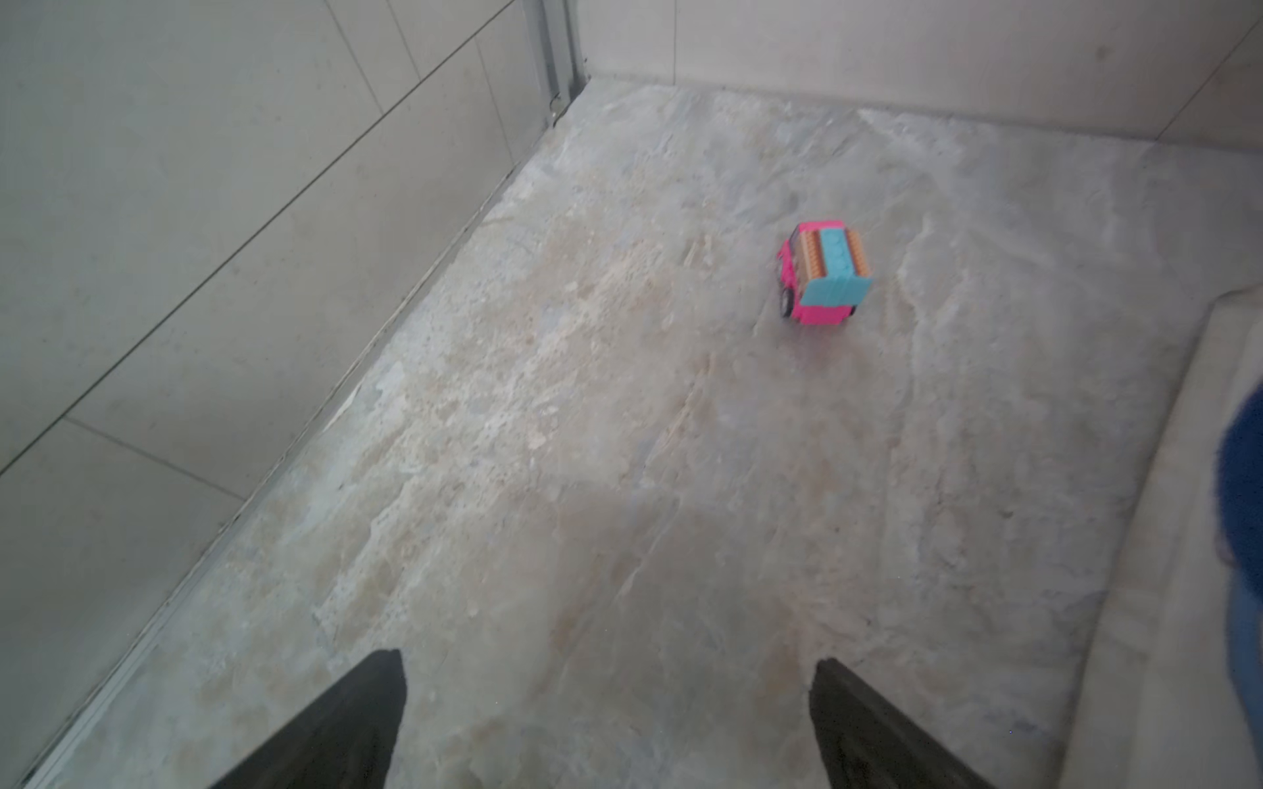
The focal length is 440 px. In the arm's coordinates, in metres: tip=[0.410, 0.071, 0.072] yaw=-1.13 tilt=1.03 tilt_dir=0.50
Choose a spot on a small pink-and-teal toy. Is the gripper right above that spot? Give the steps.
Small pink-and-teal toy: pixel (823, 272)
Where the gripper would land: (641, 668)
Error right in the picture: about 0.081 m
Error up in the picture: about 0.132 m
Picture right, in the arm's axes = (cos(yaw), sin(yaw)) = (cos(-1.13), sin(-1.13)) = (0.427, -0.904)
Picture up, in the arm's axes = (-sin(yaw), cos(yaw)) = (0.904, 0.427)
Move = error right * picture right + error up * picture up = 0.081 * (0.427, -0.904) + 0.132 * (0.904, 0.427) = (0.154, -0.017) m
Goal = tip + move = (0.410, 0.071) + (0.154, -0.017) = (0.564, 0.054) m
Length of the move = sqrt(0.154^2 + (-0.017)^2) = 0.155 m
Lined up (within 0.02 m)? 0.155 >= 0.02, so no
